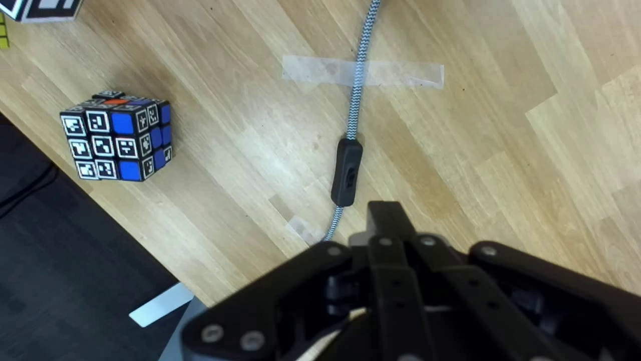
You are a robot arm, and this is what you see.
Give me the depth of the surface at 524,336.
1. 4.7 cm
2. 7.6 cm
2.
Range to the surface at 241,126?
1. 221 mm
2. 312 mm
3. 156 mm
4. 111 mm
2.
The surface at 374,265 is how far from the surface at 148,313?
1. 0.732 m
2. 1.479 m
2.
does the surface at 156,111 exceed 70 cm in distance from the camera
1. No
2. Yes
1.
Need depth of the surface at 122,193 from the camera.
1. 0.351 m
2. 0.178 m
1.
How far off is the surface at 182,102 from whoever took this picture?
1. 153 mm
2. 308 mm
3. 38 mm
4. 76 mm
2.
